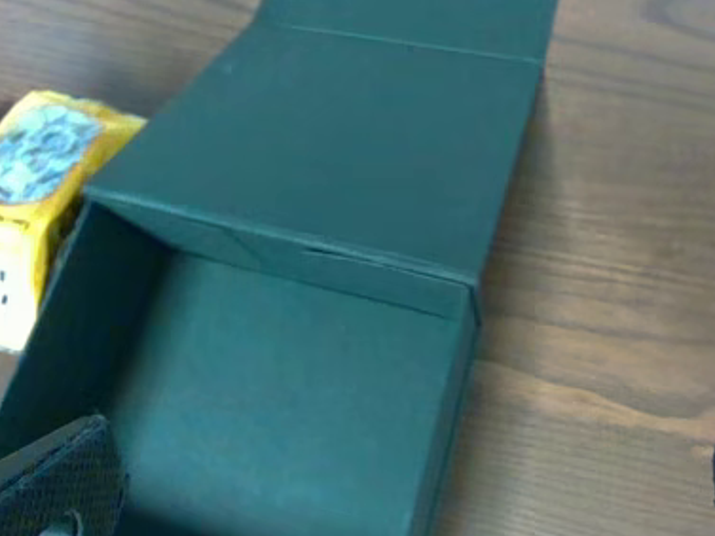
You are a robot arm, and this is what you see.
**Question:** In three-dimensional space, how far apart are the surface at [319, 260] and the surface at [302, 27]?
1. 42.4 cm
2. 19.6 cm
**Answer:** 2.

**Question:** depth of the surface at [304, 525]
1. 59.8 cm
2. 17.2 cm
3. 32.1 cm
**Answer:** 3.

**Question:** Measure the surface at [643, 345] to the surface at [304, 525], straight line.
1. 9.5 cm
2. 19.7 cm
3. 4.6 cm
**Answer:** 2.

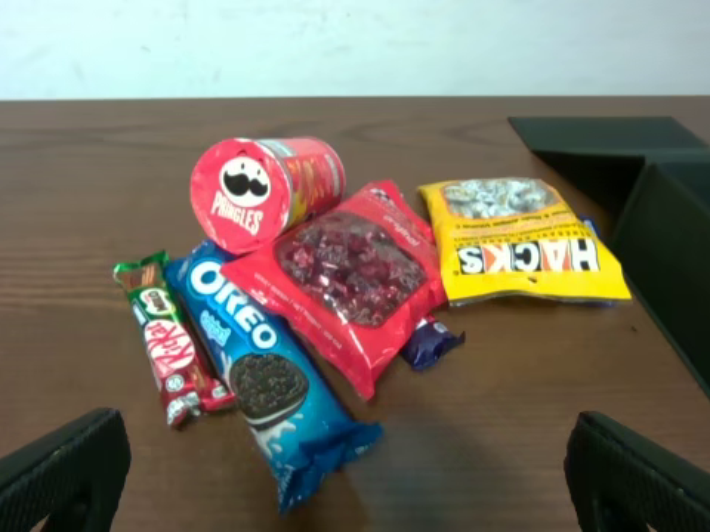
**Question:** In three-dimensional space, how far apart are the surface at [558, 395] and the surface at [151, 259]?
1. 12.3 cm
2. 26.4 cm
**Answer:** 2.

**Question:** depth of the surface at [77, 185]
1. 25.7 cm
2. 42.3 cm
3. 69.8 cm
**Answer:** 2.

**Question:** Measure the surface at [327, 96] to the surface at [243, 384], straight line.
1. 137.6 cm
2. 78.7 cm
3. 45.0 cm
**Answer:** 3.

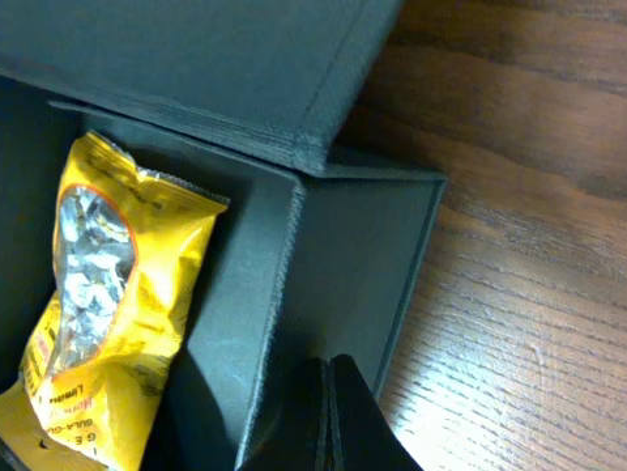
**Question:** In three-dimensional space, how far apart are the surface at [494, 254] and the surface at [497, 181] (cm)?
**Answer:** 2.2 cm.

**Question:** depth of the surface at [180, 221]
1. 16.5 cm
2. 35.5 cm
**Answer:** 1.

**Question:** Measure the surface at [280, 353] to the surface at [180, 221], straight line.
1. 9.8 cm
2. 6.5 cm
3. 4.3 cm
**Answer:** 1.

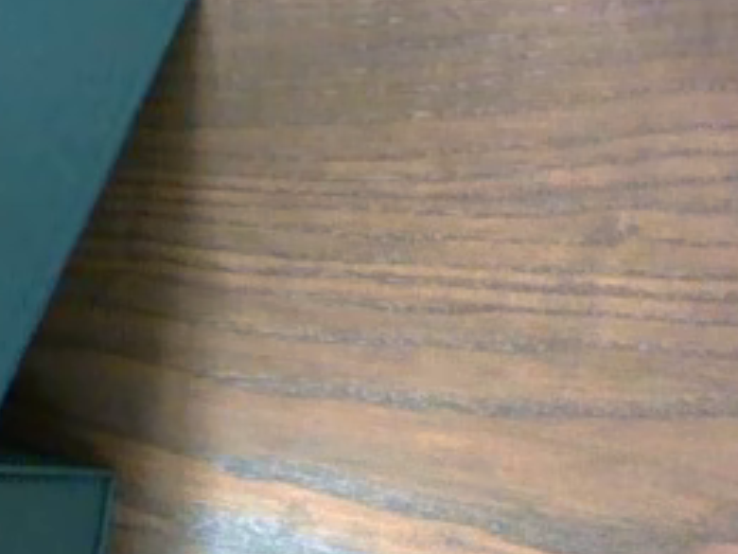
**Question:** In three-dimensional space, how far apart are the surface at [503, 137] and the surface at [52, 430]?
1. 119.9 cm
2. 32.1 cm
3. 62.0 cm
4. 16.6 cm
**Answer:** 4.

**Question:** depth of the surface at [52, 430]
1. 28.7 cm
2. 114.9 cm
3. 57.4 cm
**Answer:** 1.

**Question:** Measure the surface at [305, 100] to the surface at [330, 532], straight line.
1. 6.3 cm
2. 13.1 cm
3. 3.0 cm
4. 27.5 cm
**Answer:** 2.

